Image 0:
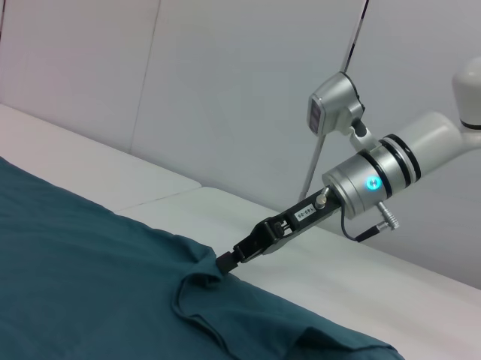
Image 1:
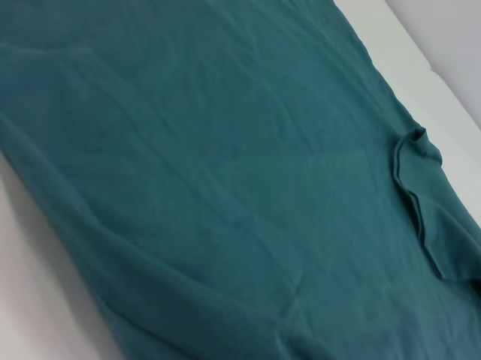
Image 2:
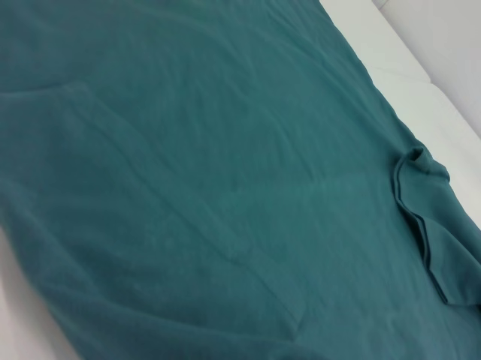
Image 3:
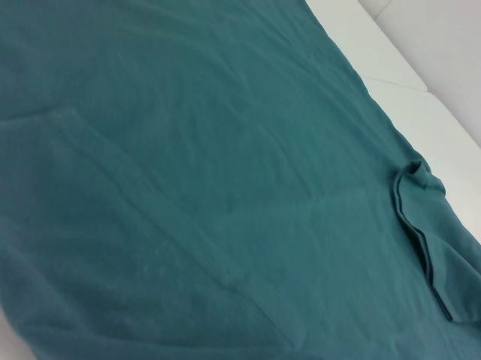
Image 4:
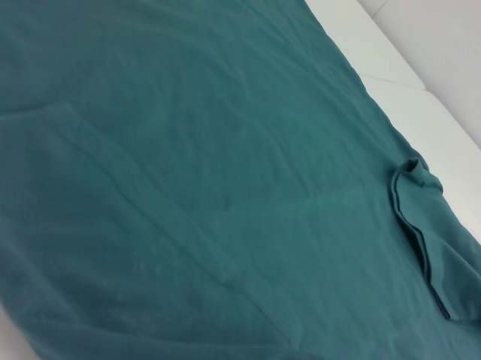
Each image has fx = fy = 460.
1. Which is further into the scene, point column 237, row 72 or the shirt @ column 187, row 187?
Point column 237, row 72, I'd say.
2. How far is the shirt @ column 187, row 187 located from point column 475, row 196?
The distance is about 48.3 centimetres.
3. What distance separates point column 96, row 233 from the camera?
It's 21.9 centimetres away.
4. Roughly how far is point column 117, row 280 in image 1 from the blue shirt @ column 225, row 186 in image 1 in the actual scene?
Approximately 9.9 centimetres.
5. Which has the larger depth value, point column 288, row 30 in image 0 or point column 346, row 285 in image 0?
Point column 288, row 30 in image 0, I'd say.
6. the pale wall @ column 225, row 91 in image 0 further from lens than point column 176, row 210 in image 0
Yes.
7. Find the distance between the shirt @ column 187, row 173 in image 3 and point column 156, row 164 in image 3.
Around 2.1 centimetres, point to point.
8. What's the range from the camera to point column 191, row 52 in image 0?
Point column 191, row 52 in image 0 sits about 87.7 centimetres away.
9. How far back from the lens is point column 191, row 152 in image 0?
Depth: 90.7 centimetres.
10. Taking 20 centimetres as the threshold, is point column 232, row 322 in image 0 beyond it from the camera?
Yes.
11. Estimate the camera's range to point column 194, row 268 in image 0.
Roughly 47.7 centimetres.
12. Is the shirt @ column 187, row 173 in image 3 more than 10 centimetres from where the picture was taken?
Yes.
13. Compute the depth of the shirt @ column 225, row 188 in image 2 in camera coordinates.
Looks like 29.0 centimetres.
